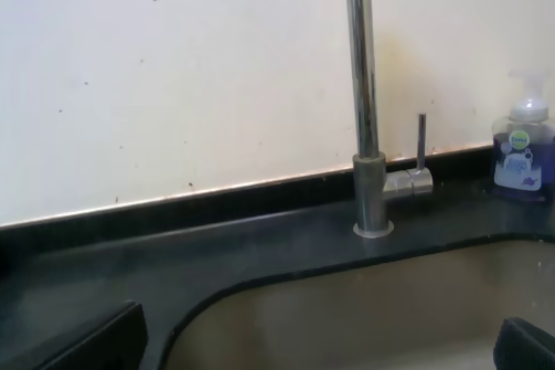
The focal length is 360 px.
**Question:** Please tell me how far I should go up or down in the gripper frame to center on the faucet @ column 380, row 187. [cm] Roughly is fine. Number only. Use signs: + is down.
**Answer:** 11

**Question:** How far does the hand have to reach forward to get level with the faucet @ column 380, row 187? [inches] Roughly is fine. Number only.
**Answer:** 12

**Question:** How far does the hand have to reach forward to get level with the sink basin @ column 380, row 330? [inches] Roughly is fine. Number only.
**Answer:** 10

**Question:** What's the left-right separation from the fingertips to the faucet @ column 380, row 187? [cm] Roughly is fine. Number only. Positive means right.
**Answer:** 6

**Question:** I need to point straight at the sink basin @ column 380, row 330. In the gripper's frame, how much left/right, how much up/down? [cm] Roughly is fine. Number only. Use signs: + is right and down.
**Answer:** 7, 28

